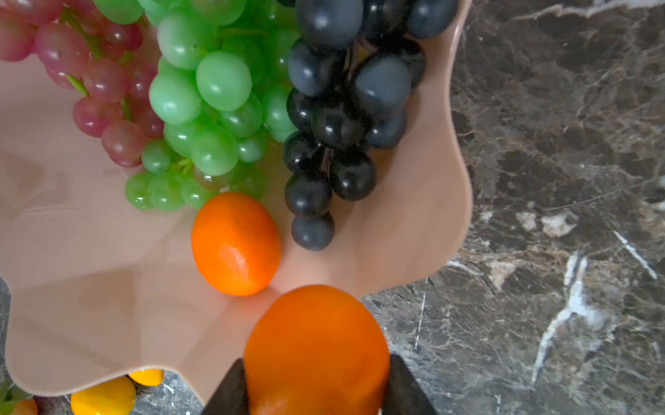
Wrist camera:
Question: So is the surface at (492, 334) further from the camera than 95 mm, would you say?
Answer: Yes.

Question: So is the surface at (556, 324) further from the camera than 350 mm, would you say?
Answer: No.

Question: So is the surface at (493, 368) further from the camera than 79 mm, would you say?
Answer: Yes.

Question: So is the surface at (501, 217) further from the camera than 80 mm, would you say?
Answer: Yes.

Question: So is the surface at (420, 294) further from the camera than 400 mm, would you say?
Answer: No.

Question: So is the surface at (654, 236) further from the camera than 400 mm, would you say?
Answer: No.

